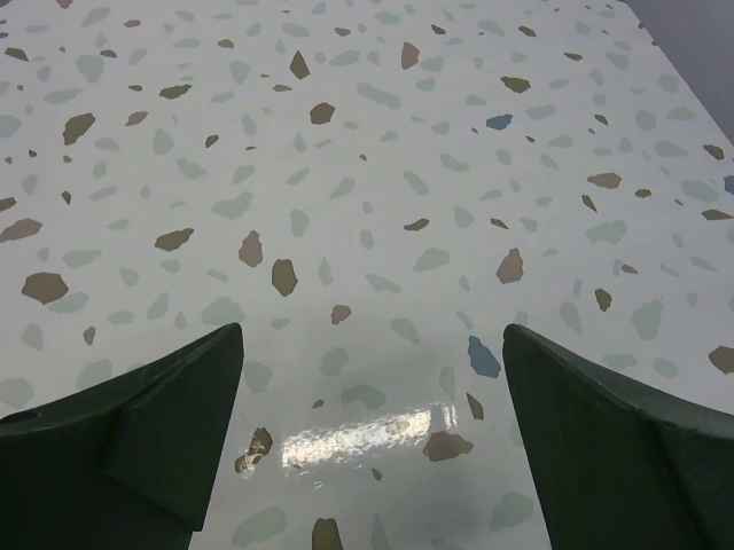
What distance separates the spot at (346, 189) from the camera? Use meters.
Roughly 0.250 meters
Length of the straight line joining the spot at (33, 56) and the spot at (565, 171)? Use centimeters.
Roughly 33.7 centimeters
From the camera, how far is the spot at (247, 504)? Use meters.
Roughly 0.177 meters
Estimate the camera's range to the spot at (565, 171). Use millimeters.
Roughly 268 millimeters
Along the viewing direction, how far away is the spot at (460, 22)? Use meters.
Roughly 0.325 meters
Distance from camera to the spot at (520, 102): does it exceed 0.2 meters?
Yep
